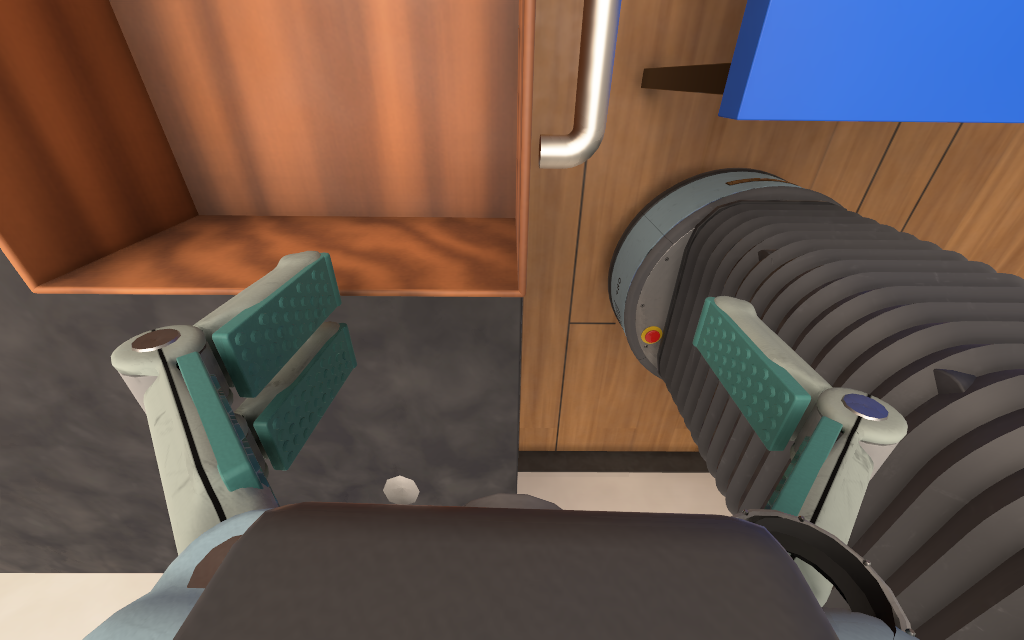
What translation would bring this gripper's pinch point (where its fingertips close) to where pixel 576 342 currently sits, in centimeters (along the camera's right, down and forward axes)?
(19.5, 7.0, 106.3)

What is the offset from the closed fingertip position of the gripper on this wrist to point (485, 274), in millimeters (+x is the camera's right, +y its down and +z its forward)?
(-13, -17, 20)

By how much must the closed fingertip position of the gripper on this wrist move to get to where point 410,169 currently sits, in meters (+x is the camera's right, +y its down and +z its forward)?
(-0.055, -0.077, 0.069)

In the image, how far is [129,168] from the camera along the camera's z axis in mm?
175

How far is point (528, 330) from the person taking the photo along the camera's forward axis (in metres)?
1.172

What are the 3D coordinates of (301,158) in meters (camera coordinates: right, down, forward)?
(-0.107, -0.082, 0.199)

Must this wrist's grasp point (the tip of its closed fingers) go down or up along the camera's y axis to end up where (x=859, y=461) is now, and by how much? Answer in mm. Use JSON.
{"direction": "down", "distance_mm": 29}

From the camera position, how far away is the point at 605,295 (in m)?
1.109

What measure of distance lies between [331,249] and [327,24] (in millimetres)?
98

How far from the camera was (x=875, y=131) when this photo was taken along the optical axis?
0.887m

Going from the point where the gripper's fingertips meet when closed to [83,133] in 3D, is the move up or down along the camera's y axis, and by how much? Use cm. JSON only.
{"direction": "up", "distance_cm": 7.3}

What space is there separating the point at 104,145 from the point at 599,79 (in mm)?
204

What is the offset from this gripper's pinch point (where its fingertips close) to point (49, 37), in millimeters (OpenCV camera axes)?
(-174, -103, 11)

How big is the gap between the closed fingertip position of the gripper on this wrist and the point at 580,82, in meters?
0.083

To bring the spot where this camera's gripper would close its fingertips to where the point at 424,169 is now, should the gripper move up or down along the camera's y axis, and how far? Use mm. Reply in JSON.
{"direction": "up", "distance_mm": 77}

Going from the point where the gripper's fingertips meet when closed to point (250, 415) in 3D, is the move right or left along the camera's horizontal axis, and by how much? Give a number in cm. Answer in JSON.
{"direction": "left", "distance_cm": 7.0}

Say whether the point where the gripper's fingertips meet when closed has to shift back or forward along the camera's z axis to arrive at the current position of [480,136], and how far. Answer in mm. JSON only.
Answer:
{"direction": "forward", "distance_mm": 61}

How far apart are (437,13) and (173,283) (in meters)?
0.153

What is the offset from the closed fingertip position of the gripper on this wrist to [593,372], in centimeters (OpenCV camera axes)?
(26.1, 17.1, 112.6)

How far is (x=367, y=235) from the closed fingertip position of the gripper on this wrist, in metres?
0.100
